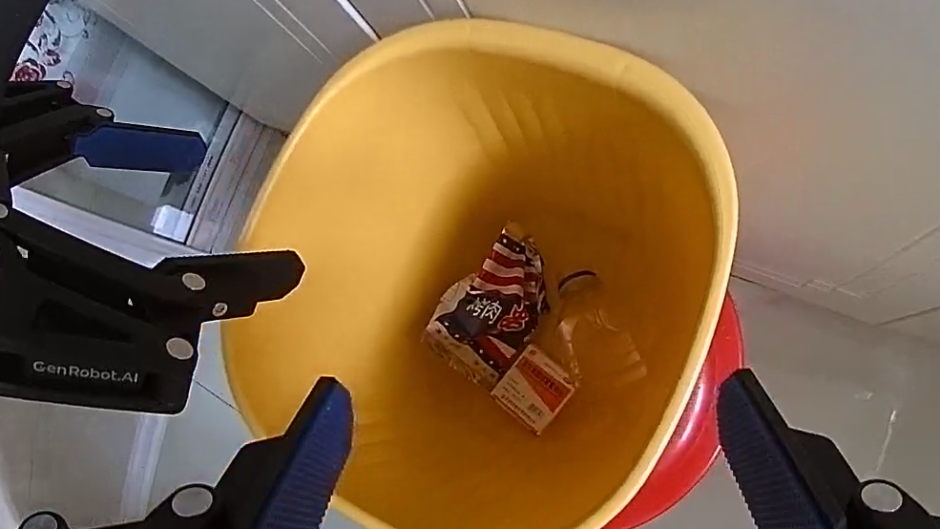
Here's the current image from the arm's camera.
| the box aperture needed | 5 centimetres |
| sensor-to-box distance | 41 centimetres |
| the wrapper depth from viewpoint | 41 centimetres |
